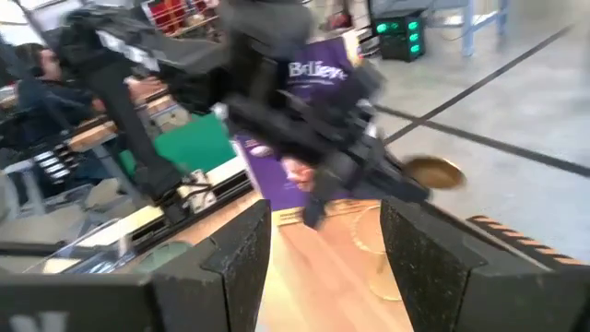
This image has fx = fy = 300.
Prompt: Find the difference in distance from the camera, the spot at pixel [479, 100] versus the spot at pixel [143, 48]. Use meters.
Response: 1.94

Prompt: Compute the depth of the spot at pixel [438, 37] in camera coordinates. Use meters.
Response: 3.44

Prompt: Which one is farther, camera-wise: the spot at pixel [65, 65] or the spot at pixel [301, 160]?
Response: spot at pixel [65, 65]

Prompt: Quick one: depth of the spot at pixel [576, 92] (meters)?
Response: 1.97

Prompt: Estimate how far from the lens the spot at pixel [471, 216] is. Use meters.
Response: 1.46

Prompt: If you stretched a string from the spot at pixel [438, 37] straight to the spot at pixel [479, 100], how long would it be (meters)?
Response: 1.54

